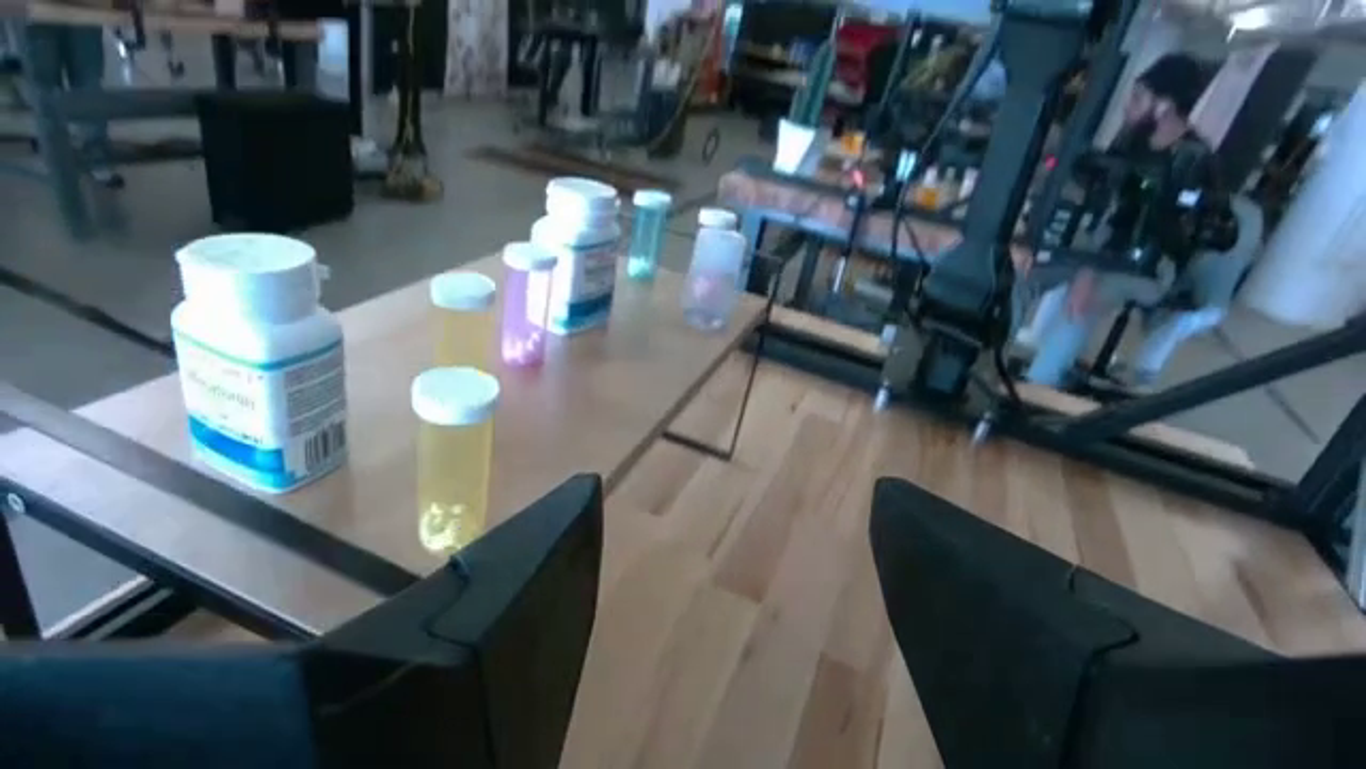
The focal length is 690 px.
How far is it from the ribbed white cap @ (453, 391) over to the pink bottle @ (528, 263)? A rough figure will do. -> 14 centimeters
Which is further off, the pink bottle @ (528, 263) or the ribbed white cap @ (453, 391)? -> the pink bottle
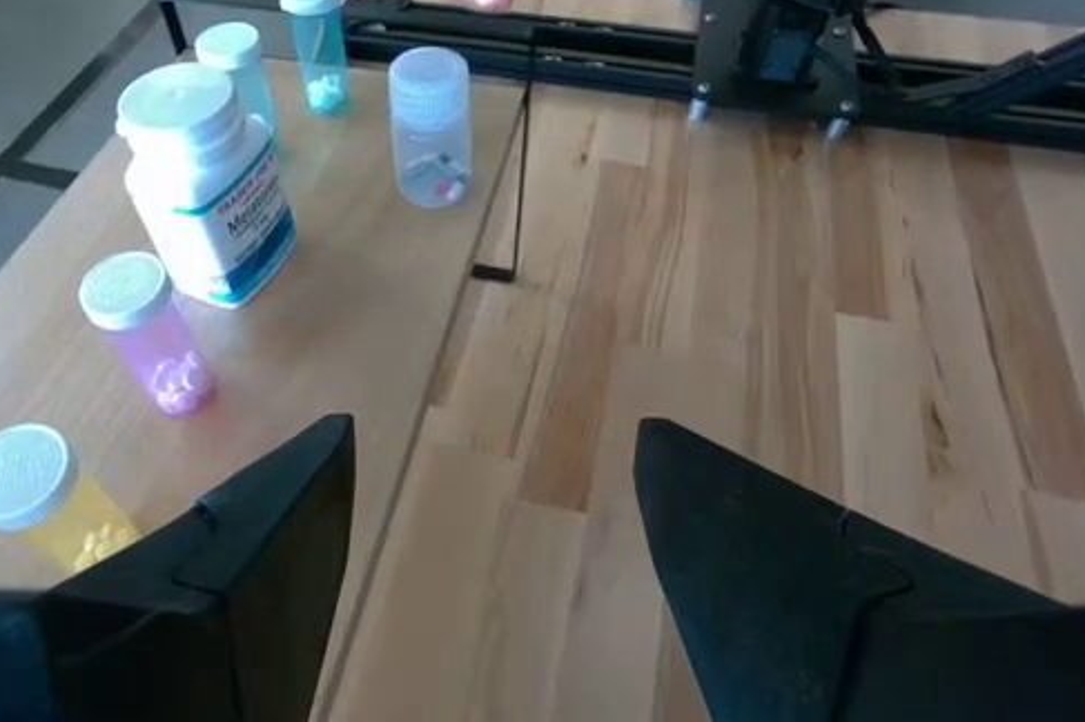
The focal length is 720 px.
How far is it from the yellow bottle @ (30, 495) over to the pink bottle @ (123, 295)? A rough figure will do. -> 6 centimeters
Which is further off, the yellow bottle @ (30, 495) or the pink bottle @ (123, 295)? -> the pink bottle
